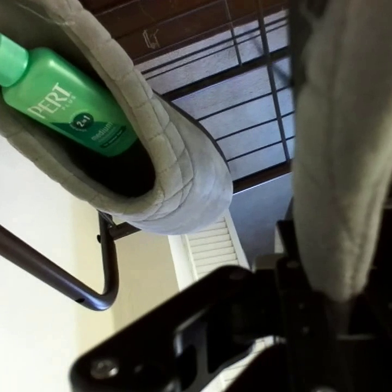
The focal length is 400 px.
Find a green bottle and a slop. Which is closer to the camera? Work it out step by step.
Green bottle: pixel (66, 101), depth ≈ 22.4 cm
Slop: pixel (340, 136), depth ≈ 9.7 cm
Comparison: 9.7 < 22.4
Closer: slop
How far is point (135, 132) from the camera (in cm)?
24.3
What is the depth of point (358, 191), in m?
0.100
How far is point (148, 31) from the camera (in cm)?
58.9
